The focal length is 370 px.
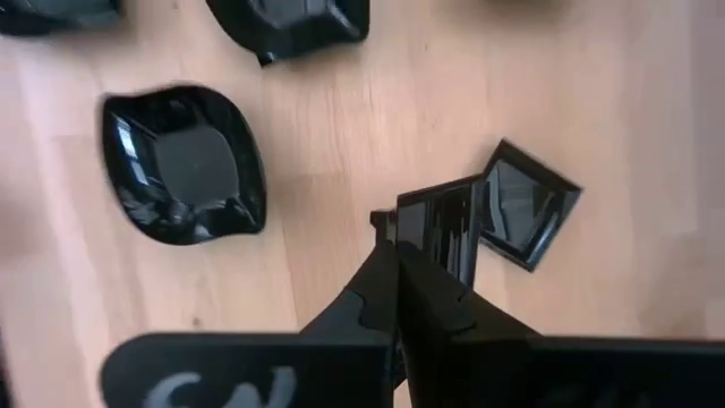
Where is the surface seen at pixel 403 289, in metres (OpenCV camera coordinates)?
(0.010, 0.020, 0.085)

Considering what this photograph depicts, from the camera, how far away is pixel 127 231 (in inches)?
9.14

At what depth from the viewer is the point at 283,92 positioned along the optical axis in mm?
230

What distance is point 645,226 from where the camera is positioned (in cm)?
24.9

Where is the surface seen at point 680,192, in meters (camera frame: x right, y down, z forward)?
(0.216, -0.008, 0.248)

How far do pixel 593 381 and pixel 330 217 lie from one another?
208 millimetres

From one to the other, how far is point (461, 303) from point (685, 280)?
27.9 cm

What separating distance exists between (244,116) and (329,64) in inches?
2.45

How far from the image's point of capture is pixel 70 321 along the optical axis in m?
0.236

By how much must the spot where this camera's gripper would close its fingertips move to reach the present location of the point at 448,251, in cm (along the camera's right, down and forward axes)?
(2.3, 0.0, 3.5)

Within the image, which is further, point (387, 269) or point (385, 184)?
point (385, 184)

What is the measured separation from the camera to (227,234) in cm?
21.5

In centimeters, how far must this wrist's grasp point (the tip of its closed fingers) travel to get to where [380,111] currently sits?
14.6

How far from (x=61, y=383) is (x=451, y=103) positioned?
31.2 cm

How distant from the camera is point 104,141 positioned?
8.12 inches

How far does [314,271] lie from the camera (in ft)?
0.788

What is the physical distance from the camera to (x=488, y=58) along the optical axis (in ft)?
0.767

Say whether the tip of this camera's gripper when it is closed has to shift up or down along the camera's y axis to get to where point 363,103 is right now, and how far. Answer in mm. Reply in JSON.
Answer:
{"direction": "up", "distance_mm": 82}

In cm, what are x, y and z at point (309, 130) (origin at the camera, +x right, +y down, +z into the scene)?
(-3.3, -4.6, 23.2)

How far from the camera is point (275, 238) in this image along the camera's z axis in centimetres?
23.7

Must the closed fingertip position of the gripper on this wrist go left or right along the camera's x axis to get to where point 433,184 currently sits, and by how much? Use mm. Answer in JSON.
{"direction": "right", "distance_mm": 35}

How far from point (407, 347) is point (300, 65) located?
19.1cm

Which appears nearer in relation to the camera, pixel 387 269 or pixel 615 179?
pixel 387 269

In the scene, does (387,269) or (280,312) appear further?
(280,312)

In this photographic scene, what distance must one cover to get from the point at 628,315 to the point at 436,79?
210mm
